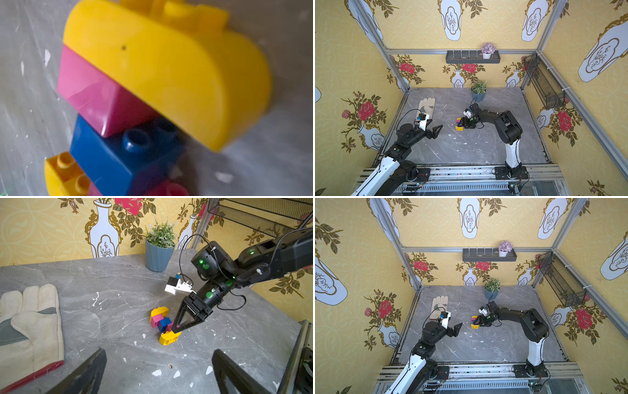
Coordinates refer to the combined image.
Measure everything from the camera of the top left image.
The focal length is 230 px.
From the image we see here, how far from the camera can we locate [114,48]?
65 mm

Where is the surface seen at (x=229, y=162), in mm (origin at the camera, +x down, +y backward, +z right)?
(20, -84, 23)

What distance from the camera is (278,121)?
7.5 cm

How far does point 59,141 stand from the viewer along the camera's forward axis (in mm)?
145

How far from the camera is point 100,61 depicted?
6.8 cm

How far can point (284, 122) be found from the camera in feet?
0.243

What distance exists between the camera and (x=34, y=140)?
0.167 meters

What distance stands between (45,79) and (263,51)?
12.2cm

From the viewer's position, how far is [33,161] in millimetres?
175

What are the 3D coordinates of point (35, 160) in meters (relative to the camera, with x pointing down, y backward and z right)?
(0.047, -0.173, -0.098)

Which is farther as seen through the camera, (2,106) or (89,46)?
(2,106)

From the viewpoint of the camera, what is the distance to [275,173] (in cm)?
7.7

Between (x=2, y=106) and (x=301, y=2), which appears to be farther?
(x=2, y=106)

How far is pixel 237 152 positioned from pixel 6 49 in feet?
0.581

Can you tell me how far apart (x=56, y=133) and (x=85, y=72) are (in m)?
0.091

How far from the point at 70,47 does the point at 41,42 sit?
0.077 meters
